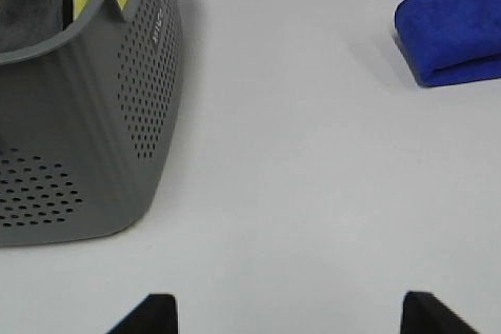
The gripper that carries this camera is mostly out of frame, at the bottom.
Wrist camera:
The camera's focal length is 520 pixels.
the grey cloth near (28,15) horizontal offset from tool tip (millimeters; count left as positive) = +201
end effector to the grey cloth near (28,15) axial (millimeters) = 341
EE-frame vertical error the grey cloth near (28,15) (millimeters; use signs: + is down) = -57
